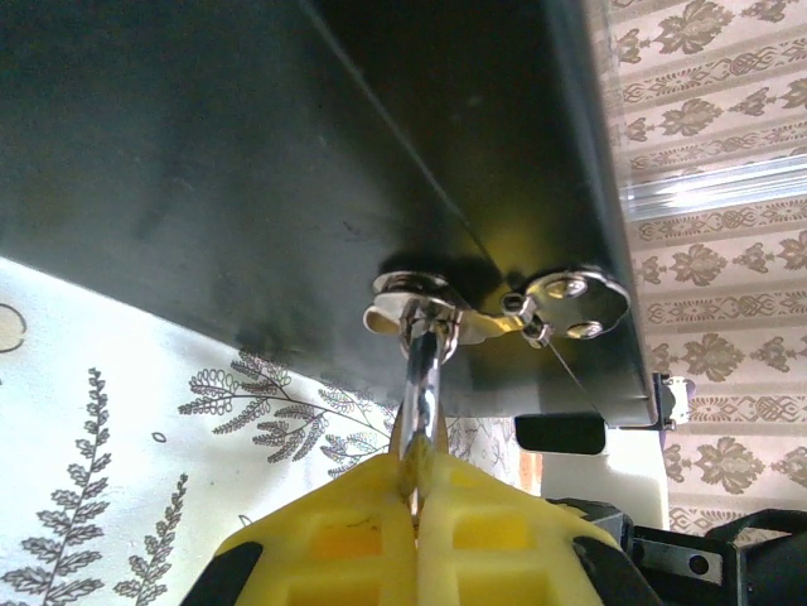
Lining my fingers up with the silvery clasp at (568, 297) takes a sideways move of 2.4cm right.
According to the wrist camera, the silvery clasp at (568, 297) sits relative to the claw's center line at 3.9cm up.
